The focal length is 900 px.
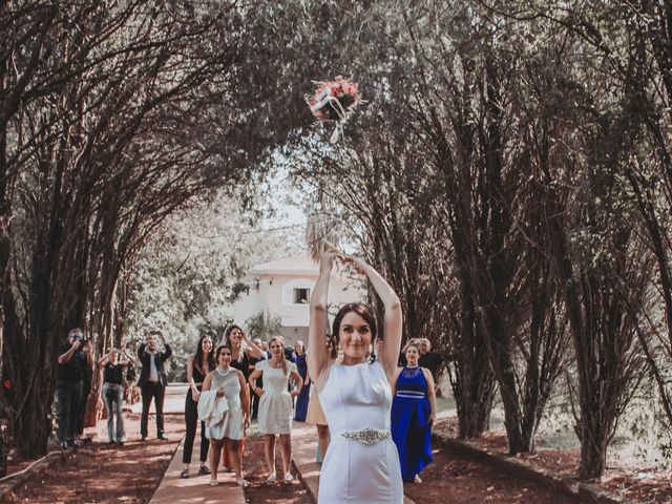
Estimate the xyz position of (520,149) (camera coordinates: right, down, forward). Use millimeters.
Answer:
(2426, -1348, 11789)

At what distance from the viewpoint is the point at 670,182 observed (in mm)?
7199

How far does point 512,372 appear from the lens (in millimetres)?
12203

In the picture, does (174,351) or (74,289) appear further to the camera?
(174,351)

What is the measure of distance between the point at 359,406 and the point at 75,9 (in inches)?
305

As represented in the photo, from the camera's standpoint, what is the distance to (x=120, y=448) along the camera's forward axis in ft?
46.5

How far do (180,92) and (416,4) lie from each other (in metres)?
4.36

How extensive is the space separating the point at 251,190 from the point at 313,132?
2511mm

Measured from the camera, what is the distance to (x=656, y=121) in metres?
6.89

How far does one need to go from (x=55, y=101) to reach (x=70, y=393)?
13.5 ft

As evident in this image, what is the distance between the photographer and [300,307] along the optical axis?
156 ft

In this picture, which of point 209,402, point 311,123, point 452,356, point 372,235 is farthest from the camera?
point 372,235

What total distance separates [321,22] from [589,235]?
431cm

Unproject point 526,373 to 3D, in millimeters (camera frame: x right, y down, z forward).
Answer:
(2582, 1643, 12133)

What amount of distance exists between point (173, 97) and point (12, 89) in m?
5.50

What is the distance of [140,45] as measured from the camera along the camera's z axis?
410 inches

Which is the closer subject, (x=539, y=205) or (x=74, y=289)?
(x=539, y=205)

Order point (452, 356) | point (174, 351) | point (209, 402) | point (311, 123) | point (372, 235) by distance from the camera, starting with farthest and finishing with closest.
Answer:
point (174, 351) → point (372, 235) → point (452, 356) → point (311, 123) → point (209, 402)

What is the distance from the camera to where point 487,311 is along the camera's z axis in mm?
12680

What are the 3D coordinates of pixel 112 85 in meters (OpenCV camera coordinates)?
(-2.73, -2.04, 10.96)

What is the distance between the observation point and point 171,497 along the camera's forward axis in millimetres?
9328

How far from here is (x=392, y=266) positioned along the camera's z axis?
1683 centimetres
